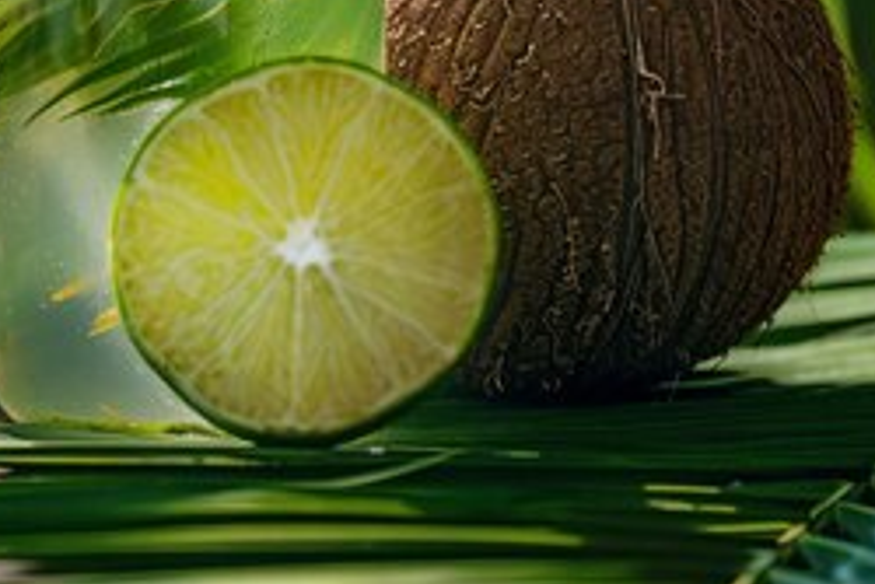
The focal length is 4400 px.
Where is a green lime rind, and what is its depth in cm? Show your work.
Position in the image: (390, 396)
Edge pixels: (141, 354), (481, 166)
Apparent size = √((481 - 141)² + (354 - 166)²) = 389 px
True size ≈ 6.0 cm
Distance = focal length · true size / apparent size = 4400 · 6.0 / 389 = 67.9 cm
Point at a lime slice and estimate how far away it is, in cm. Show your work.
Position in the image: (306, 250)
Edge pixels: (127, 326), (481, 169)
Apparent size = √((481 - 127)² + (326 - 169)²) = 387 px
True size ≈ 6.0 cm
Distance = focal length · true size / apparent size = 4400 · 6.0 / 387 = 68.2 cm
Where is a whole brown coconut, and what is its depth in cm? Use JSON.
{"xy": [617, 96], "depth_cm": 73.4}
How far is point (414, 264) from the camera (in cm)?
68.2
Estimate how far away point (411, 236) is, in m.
0.683
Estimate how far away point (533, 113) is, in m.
0.736
